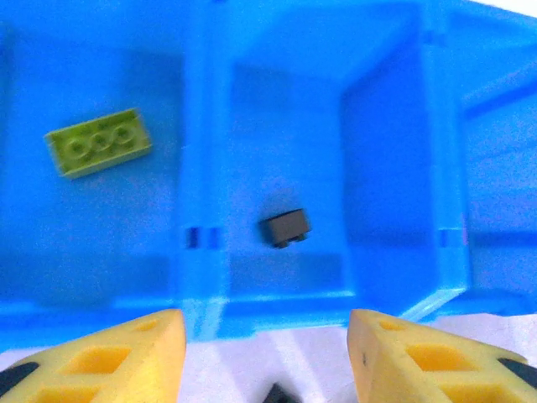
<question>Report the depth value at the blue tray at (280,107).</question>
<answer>30.1 centimeters</answer>
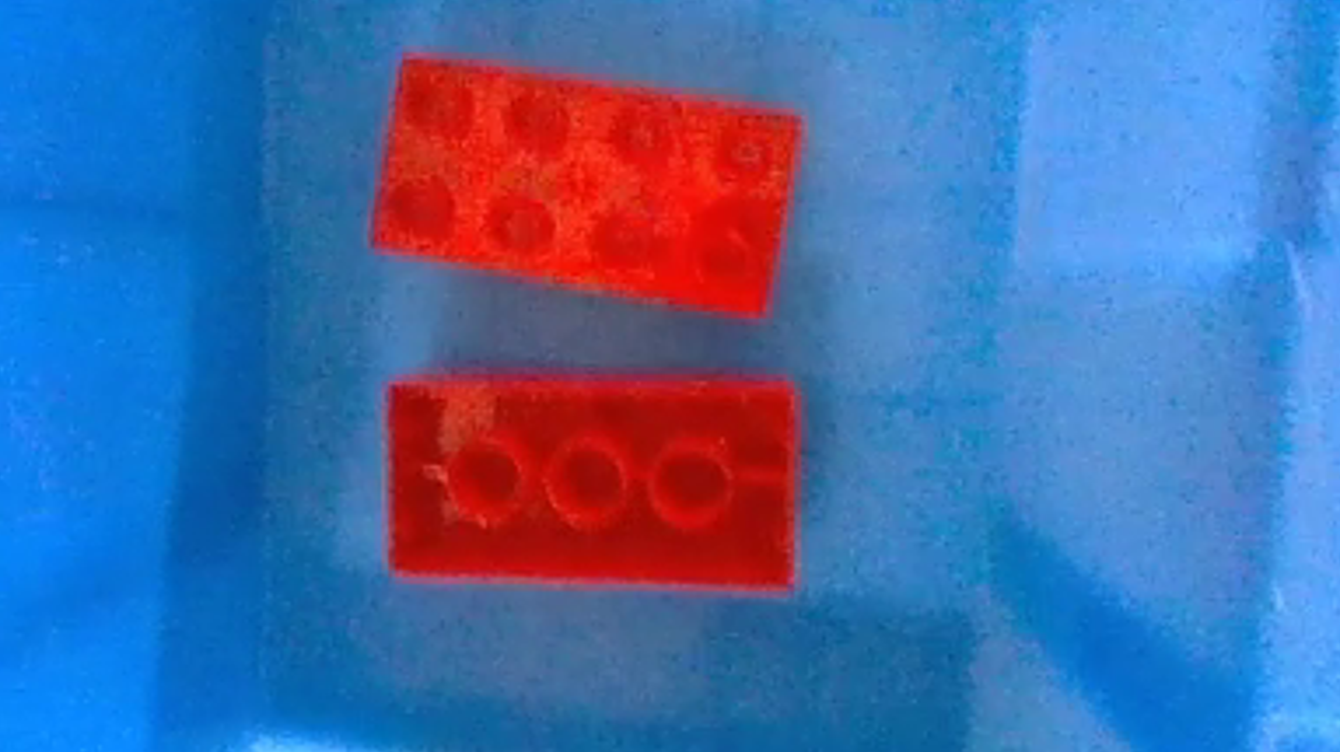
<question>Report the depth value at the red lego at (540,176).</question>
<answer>21.4 centimeters</answer>
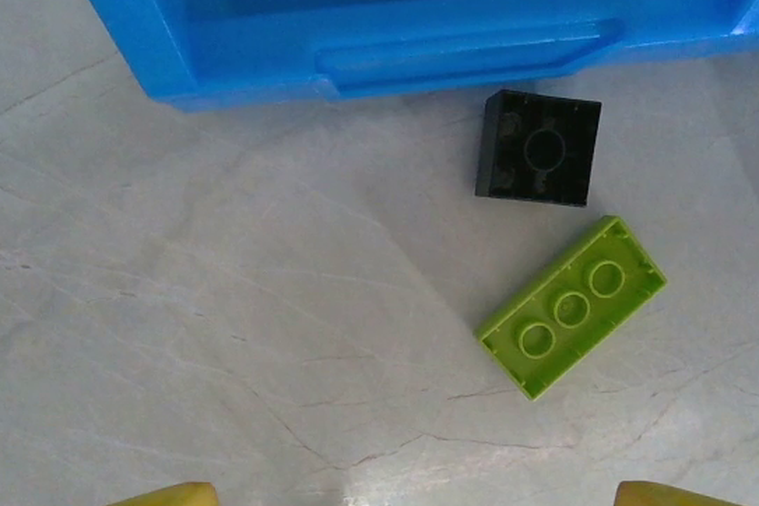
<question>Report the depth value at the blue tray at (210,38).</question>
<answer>11.9 centimeters</answer>
